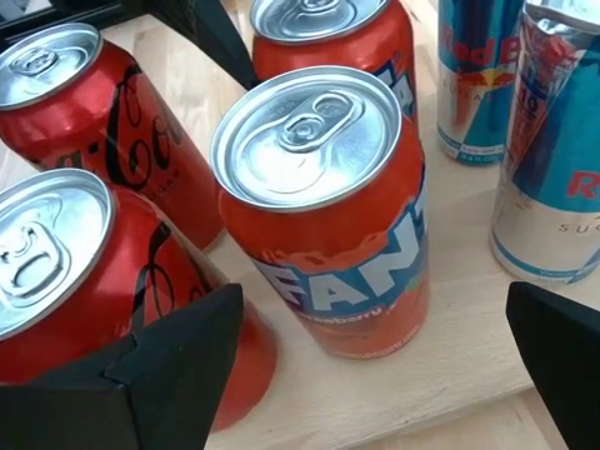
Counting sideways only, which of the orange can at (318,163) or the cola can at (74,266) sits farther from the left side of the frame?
The orange can

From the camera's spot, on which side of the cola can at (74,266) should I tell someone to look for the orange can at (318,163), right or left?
Right

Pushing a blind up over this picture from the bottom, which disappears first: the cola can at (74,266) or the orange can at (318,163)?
The cola can

